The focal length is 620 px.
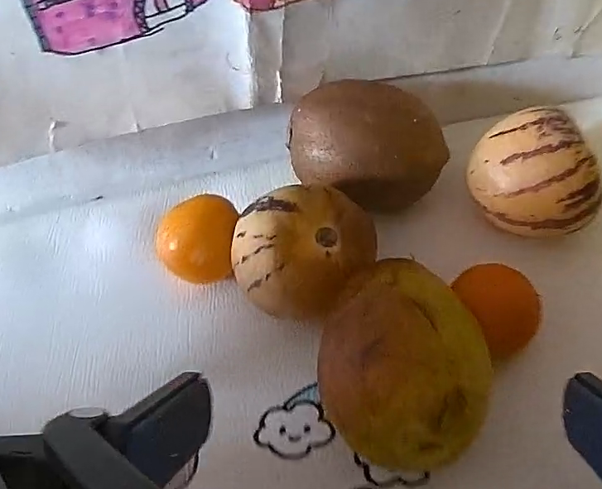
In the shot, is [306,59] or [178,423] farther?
[306,59]

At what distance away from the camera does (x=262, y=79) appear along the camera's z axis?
0.812ft

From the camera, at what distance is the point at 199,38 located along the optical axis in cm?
23.0

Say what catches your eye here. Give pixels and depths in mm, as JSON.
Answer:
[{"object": "kiwi", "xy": [369, 145], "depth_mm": 231}, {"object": "large brown-green pear", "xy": [404, 366], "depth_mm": 158}]

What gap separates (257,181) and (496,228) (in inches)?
4.13

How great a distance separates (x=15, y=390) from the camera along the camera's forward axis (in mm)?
218

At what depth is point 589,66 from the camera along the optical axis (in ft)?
0.925

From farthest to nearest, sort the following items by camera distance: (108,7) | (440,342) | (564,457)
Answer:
(108,7) > (564,457) > (440,342)

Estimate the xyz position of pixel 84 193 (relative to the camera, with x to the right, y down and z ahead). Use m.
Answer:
(-0.100, -0.023, 0.272)

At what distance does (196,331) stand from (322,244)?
0.062 m

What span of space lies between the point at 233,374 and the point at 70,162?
121 millimetres

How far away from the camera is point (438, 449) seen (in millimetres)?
158

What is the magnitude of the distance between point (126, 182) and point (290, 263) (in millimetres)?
110

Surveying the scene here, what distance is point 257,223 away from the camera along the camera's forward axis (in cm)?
20.7

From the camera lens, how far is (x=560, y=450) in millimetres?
182

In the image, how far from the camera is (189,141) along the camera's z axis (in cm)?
26.5

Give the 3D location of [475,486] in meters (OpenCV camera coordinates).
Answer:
(0.053, 0.077, 0.179)

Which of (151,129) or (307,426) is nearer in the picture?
(307,426)
